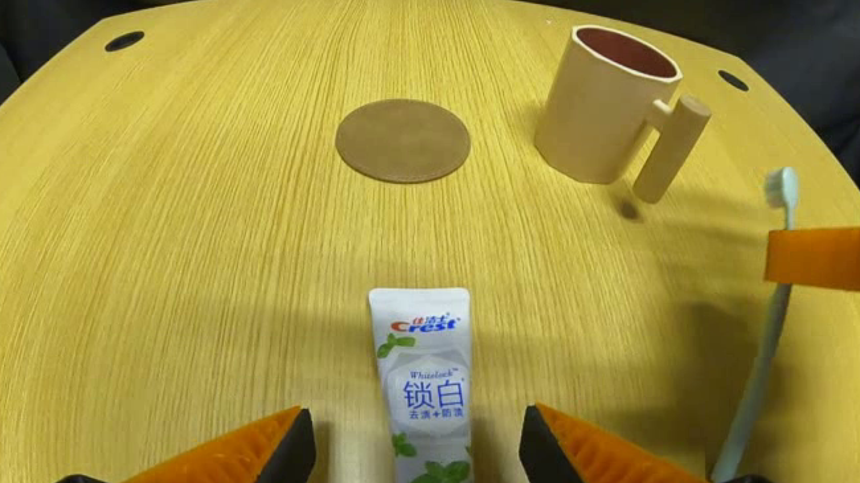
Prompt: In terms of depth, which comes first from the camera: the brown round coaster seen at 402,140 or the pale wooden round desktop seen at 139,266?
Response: The pale wooden round desktop, it seems.

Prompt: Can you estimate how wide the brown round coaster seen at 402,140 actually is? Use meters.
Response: Probably around 0.084 m.

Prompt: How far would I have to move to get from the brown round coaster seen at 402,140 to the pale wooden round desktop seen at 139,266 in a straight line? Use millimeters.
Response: Roughly 171 mm in a straight line.

